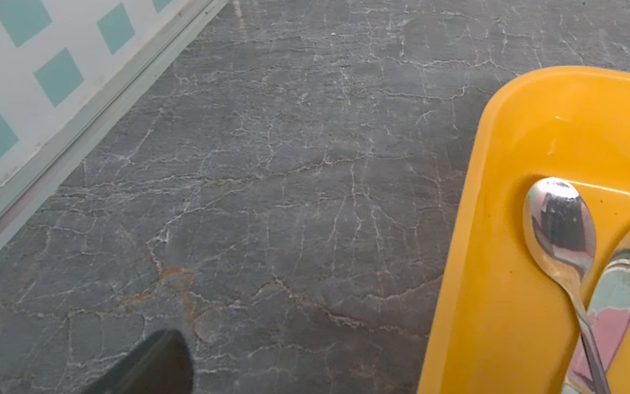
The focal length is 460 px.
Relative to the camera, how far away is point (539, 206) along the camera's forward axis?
20.5 centimetres

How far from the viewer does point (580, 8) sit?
0.32 meters

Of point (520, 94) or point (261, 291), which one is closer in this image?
point (520, 94)

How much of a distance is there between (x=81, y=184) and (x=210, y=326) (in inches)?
4.54

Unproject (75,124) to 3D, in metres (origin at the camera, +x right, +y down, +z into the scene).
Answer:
(-0.172, -0.055, 0.382)

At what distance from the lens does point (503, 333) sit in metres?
0.20

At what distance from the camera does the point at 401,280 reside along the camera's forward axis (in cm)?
22.1

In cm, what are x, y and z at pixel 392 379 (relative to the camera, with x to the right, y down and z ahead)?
(3.3, 6.6, 19.8)

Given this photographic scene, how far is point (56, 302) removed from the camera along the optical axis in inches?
9.63

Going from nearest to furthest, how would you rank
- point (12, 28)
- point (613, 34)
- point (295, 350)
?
point (295, 350) < point (613, 34) < point (12, 28)

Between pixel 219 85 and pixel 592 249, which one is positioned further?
pixel 219 85

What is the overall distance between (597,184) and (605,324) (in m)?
0.07

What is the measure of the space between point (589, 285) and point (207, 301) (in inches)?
6.75

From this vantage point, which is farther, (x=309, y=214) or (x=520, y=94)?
(x=309, y=214)

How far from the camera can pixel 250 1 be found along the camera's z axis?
0.37 m

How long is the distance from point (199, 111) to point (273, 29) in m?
0.09

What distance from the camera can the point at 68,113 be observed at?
1.266 feet

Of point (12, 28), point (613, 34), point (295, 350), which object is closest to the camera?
point (295, 350)

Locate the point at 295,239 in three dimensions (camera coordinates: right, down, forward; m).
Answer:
(-0.007, 0.017, 0.242)

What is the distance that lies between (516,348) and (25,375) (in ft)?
0.65

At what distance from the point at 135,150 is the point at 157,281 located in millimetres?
85

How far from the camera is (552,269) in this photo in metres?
0.20

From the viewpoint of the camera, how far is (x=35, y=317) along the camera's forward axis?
242 millimetres
